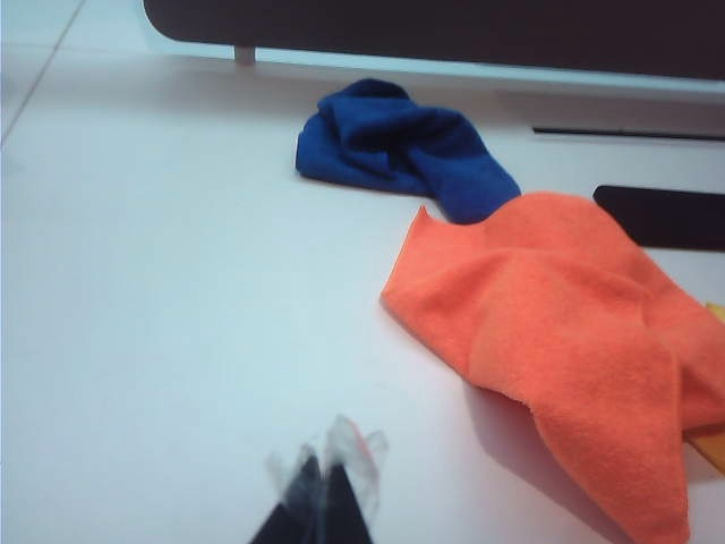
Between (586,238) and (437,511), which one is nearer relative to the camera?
(437,511)

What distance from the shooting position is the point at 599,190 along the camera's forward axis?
502 millimetres

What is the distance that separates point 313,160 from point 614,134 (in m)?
0.38

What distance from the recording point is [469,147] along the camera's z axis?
1.594ft

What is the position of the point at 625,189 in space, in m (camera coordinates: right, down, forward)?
(0.249, -0.082, 0.508)

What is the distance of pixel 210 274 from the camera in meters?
0.36

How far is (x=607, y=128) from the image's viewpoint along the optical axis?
0.62 meters

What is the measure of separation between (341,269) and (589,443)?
207 mm

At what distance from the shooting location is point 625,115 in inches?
25.86

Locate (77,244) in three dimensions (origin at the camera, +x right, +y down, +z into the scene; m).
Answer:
(-0.208, -0.021, 0.365)

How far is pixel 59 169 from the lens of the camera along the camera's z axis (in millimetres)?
421

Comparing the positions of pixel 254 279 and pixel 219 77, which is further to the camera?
pixel 219 77

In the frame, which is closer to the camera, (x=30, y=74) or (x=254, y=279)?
(x=254, y=279)

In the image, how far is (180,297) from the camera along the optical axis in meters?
0.34

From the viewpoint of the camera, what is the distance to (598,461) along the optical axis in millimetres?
245

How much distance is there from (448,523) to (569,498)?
7.2 cm

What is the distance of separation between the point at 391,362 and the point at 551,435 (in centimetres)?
11.2

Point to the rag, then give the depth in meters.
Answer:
(578, 329), 0.282 meters
